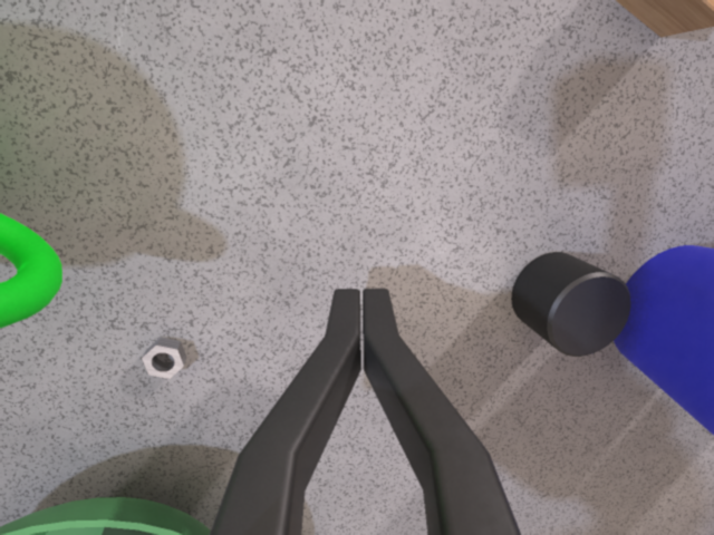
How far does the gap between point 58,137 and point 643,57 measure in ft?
0.682

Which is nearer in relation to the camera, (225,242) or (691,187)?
(225,242)

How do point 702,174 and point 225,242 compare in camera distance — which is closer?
point 225,242

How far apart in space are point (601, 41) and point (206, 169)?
15.0cm

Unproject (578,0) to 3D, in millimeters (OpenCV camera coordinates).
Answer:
(78, -94, 150)

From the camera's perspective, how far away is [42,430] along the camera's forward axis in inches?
6.49

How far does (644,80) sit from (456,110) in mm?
77

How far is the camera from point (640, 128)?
6.73 inches

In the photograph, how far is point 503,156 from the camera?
16.4 centimetres

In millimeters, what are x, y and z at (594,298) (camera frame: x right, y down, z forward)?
(88, 11, 159)

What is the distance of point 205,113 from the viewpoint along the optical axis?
0.139 metres

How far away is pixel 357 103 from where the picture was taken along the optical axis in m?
0.147

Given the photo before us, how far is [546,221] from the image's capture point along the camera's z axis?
177 millimetres

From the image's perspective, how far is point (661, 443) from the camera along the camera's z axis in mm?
236

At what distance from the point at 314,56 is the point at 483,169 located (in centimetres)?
7.5

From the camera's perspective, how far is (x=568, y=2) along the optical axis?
0.491ft

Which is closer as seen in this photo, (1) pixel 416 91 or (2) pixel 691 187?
(1) pixel 416 91
